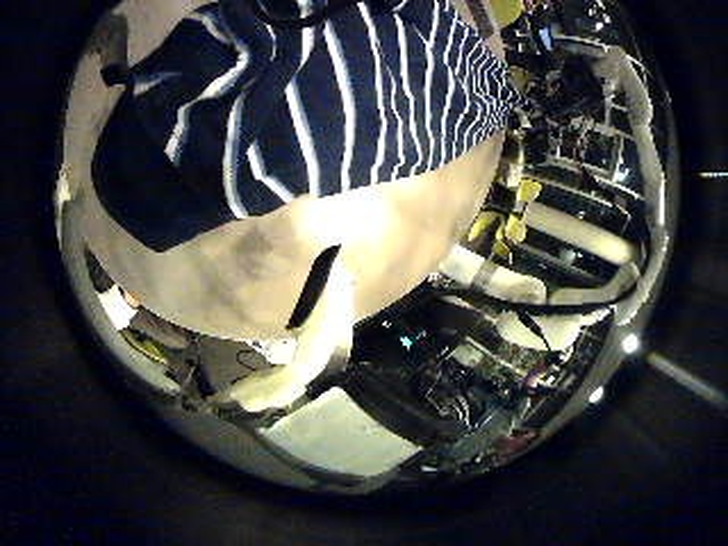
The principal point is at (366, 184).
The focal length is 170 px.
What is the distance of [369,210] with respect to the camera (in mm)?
188

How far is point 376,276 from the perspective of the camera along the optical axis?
0.734 feet

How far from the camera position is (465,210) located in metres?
0.334

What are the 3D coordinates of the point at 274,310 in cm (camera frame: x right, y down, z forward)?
(-10.2, 14.0, 14.8)

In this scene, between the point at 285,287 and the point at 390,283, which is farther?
the point at 390,283

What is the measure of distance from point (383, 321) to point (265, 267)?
1.175 ft

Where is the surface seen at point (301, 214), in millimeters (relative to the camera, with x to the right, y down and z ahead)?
(-58, 27, 145)

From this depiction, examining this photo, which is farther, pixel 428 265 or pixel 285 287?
pixel 428 265

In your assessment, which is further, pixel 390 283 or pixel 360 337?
pixel 360 337

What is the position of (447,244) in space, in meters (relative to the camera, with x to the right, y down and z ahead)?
(0.166, 0.125, 0.325)

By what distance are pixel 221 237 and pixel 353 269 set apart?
5.81 inches

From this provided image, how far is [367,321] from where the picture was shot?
34.8 cm

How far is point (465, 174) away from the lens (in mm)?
295

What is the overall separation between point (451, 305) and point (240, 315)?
0.534 m

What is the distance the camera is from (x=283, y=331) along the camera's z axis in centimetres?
16.0

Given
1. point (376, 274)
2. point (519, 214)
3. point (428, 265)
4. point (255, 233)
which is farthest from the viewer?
point (519, 214)

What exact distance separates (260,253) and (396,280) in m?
0.214

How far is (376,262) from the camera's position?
21.6 cm

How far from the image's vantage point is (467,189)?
0.317 meters

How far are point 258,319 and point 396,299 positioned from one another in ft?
0.758

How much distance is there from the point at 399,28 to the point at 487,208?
3.217 metres

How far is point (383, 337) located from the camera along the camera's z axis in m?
0.352

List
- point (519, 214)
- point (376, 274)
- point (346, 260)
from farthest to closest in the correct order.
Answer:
point (519, 214) → point (376, 274) → point (346, 260)
